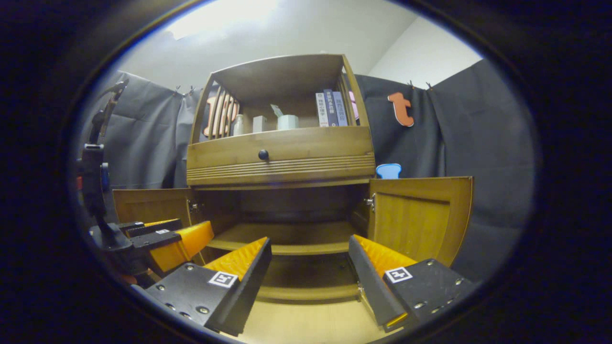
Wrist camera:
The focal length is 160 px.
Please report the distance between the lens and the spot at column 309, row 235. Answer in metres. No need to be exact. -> 0.47 m
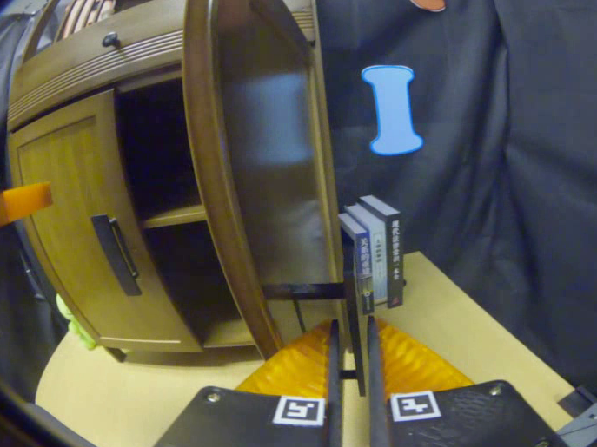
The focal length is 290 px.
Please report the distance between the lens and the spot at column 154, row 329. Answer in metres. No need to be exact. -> 0.46 m
